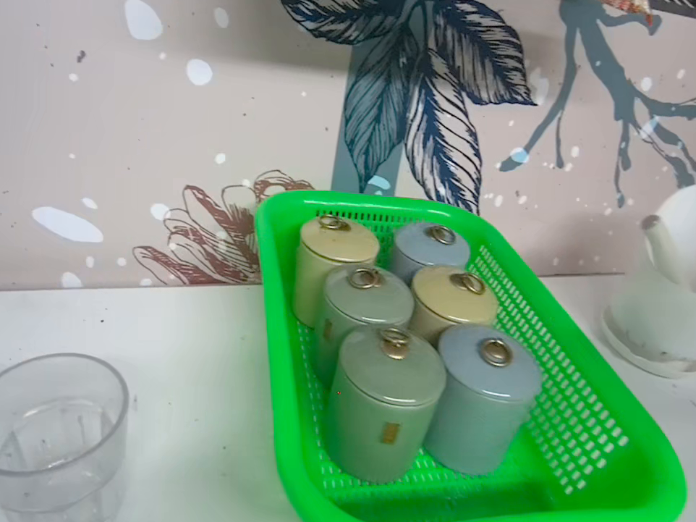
Horizontal move in the image needed to bring the bright green perforated plastic basket @ (x=590, y=473) to the blue-grey glazed cylindrical canister @ (x=430, y=244): left.
Since the grey canister @ (x=493, y=371) won't move, the green canister @ (x=387, y=383) must go to the right in the image to meet it.
toward the green canister @ (x=387, y=383), the camera-relative depth direction for the blue-grey glazed cylindrical canister @ (x=430, y=244): closer
In image terms, the vertical direction the blue-grey glazed cylindrical canister @ (x=430, y=244) must move to reach the grey canister @ (x=493, y=371) is down.
